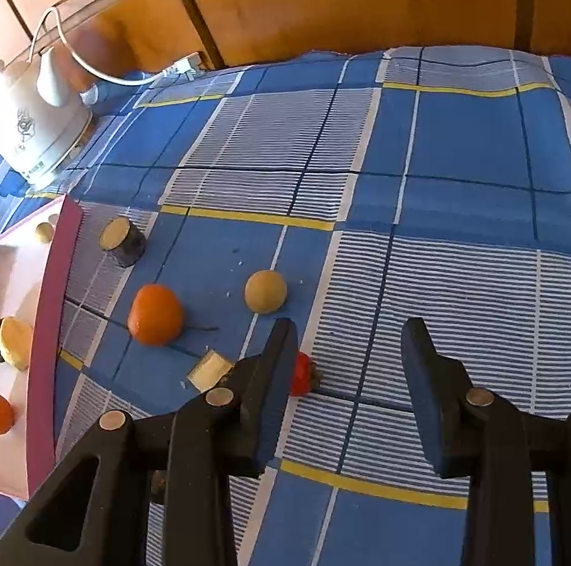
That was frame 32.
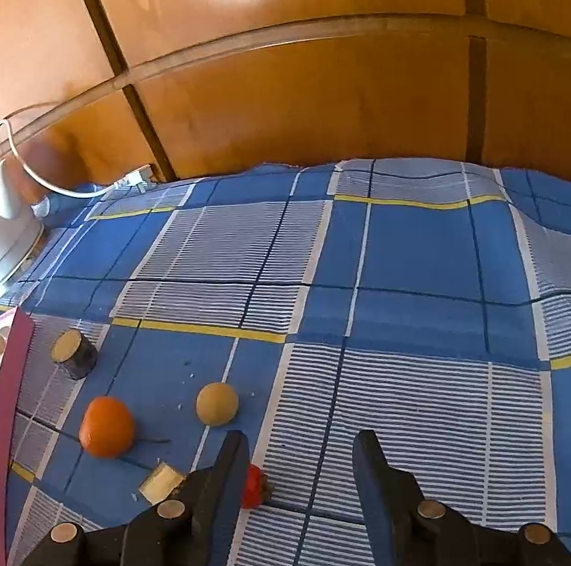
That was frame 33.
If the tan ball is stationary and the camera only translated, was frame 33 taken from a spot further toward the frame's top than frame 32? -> yes
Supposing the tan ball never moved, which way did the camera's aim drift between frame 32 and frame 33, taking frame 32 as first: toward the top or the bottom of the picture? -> the top
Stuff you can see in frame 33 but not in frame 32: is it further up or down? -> up
